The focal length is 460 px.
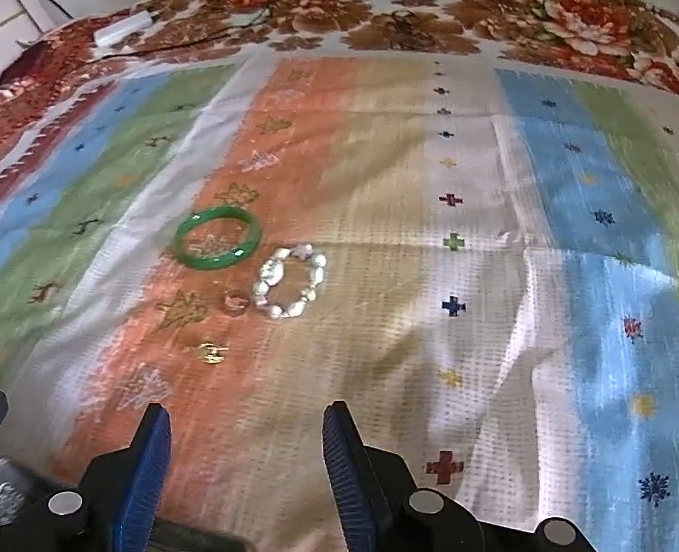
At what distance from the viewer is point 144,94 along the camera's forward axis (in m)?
0.63

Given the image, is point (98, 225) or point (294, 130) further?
point (294, 130)

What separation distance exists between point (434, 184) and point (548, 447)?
246 mm

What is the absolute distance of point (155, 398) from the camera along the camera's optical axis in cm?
26.4

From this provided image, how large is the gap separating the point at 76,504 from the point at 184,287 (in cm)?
28.2

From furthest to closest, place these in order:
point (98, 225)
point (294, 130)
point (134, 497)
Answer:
point (294, 130)
point (98, 225)
point (134, 497)

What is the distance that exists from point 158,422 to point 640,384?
293 millimetres

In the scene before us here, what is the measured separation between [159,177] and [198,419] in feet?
0.96

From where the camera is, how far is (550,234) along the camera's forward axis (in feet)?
1.11

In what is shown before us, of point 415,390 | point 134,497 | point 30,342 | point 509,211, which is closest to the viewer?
point 134,497

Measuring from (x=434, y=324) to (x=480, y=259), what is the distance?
0.228ft

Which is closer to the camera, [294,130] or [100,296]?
[100,296]

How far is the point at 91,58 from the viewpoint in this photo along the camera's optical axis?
31.69 inches

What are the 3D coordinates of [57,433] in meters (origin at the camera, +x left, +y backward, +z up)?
(0.181, -0.242, -0.103)

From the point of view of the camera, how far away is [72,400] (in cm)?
26.0

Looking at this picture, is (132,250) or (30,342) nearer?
(30,342)

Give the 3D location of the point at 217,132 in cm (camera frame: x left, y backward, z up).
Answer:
(13.8, -50.4, 17.1)

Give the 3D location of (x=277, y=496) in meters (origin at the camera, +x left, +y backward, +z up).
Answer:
(0.030, -0.219, -0.116)

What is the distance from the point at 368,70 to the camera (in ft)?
1.94

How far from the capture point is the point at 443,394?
0.26m

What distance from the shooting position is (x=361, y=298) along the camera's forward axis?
0.31 meters

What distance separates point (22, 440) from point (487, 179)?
1.412ft

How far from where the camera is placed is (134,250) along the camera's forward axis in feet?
1.21
